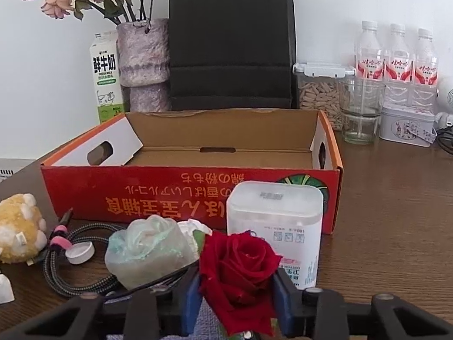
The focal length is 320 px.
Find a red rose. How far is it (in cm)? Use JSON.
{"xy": [237, 264], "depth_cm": 12.8}
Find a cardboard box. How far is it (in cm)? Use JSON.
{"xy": [179, 180], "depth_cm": 30.2}
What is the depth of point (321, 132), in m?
0.42
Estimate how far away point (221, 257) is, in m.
0.13
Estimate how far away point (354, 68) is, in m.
0.56
